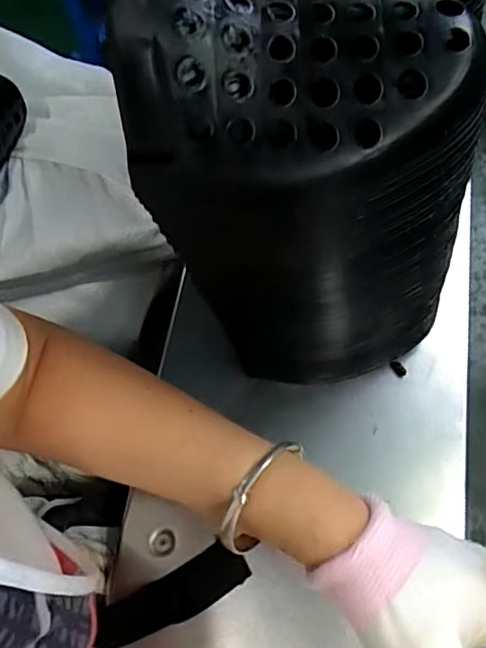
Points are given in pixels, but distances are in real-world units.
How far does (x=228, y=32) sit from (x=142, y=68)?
35 mm

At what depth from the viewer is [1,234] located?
51.3 centimetres

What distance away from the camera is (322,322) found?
33.6 centimetres

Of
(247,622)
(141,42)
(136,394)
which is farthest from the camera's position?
(247,622)

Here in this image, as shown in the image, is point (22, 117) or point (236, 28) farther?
point (22, 117)

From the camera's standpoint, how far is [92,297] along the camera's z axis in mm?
569

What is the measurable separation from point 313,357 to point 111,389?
0.15 m

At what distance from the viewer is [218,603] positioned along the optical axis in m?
0.38

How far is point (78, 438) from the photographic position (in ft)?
1.03

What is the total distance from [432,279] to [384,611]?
0.18 m

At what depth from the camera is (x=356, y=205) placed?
23.7 centimetres

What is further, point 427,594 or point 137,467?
point 137,467

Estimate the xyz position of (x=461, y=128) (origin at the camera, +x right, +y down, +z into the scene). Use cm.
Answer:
(8.8, -7.8, 22.1)

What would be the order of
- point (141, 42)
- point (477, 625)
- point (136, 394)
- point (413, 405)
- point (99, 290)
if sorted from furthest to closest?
1. point (99, 290)
2. point (413, 405)
3. point (136, 394)
4. point (477, 625)
5. point (141, 42)

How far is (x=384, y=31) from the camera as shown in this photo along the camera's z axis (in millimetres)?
214

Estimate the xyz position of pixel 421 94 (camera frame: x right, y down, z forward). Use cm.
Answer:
(6.7, -8.6, 20.7)

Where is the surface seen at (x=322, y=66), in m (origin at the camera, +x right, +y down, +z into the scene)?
(0.030, -0.097, 0.213)

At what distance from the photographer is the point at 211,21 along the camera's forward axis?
0.694 ft

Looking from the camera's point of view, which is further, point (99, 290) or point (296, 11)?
point (99, 290)

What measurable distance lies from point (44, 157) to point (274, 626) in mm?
440

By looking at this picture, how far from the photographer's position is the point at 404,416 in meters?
0.42

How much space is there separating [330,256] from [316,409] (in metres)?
0.18

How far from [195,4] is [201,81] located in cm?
2.6
